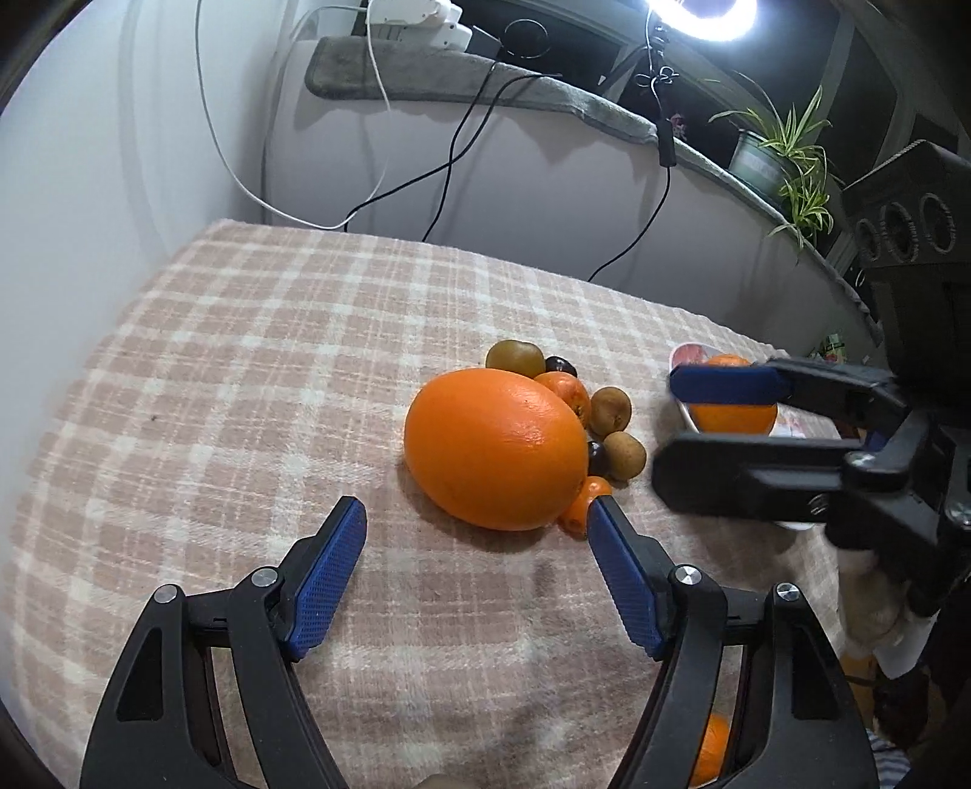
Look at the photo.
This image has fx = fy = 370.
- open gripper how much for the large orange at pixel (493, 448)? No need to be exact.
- 7 centimetres
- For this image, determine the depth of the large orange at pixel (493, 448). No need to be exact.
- 13 centimetres
